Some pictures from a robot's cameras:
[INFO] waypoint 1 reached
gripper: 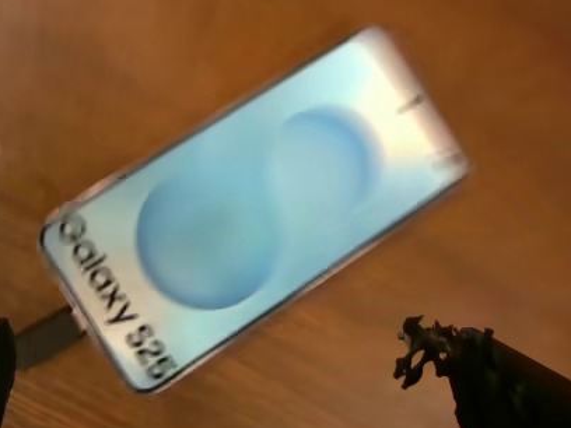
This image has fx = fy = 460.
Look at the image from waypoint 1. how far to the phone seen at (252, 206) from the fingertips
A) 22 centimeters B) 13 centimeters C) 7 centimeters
C)
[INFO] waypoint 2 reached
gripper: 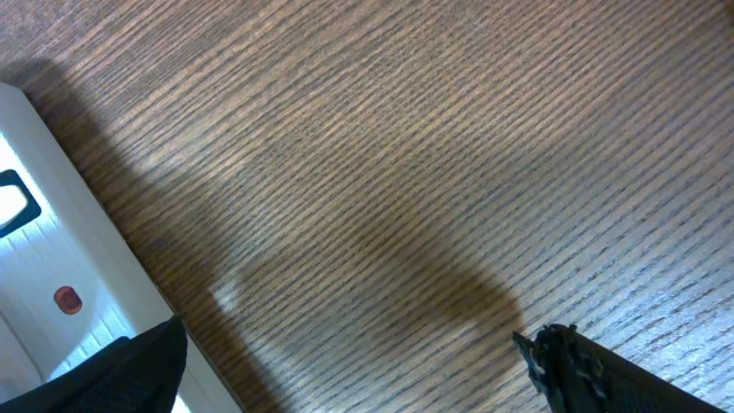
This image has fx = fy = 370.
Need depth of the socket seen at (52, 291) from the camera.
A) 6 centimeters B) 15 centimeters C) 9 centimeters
C)
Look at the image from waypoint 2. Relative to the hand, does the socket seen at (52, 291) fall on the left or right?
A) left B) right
A)
